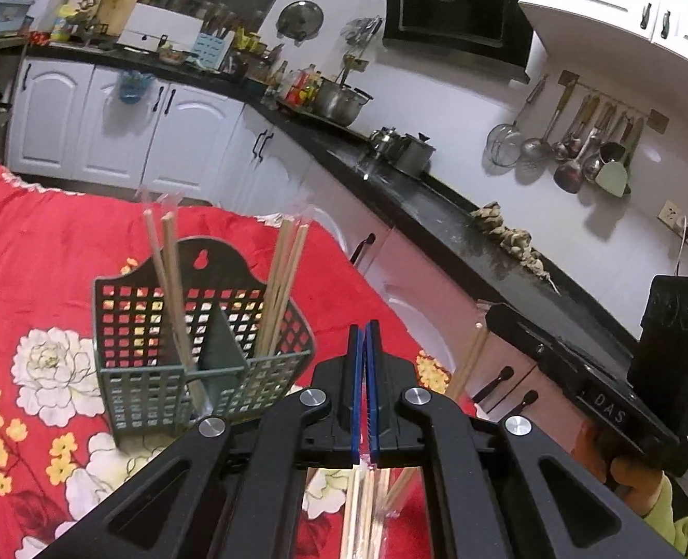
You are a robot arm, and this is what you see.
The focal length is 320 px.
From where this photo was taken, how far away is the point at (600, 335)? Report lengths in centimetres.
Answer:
60.8cm
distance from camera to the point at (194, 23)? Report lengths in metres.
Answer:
1.295m
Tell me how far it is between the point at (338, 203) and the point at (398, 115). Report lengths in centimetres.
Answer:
85.9cm
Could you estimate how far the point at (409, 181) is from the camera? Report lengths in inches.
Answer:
40.0in
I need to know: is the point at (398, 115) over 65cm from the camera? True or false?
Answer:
True
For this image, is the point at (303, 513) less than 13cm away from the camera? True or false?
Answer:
False
